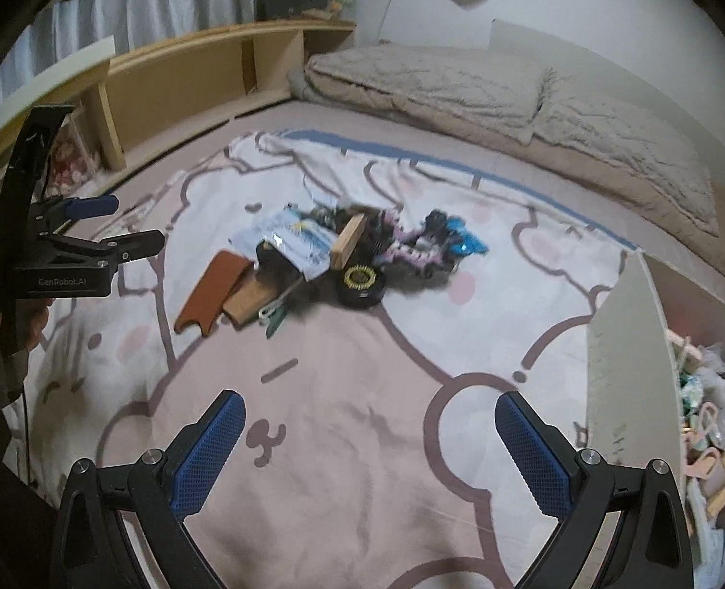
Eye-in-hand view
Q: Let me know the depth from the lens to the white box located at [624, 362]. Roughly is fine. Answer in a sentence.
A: The white box located at [624, 362] appears at a camera distance of 17 centimetres.
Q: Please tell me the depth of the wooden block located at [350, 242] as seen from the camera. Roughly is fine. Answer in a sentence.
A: In this image, the depth of the wooden block located at [350, 242] is roughly 28 centimetres.
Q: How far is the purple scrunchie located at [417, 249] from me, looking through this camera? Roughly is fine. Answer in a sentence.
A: Seen from the camera, the purple scrunchie located at [417, 249] lies at a depth of 31 centimetres.
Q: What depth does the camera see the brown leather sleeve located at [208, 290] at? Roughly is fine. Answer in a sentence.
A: The brown leather sleeve located at [208, 290] has a depth from the camera of 28 centimetres.
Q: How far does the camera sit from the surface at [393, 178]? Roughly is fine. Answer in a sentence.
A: From the viewpoint of this photo, the surface at [393, 178] is 44 centimetres away.
